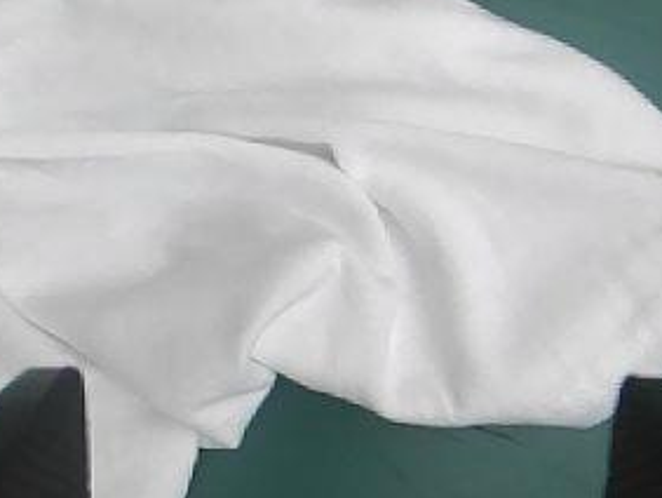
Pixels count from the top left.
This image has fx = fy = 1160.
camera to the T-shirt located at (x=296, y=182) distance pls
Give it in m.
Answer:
0.319
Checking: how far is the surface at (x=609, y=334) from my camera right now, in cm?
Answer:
32.2
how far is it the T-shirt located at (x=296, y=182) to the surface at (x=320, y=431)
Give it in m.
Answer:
0.068
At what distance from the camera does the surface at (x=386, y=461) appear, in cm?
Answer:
32.3
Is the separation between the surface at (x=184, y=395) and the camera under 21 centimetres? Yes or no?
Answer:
No.
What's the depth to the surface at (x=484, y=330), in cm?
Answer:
32.1
